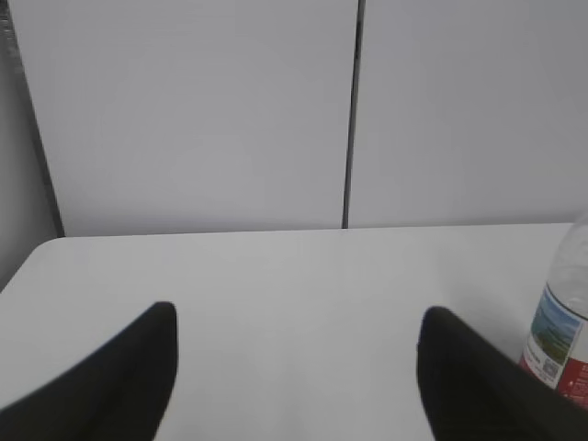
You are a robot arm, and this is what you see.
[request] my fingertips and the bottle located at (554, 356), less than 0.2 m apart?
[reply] No
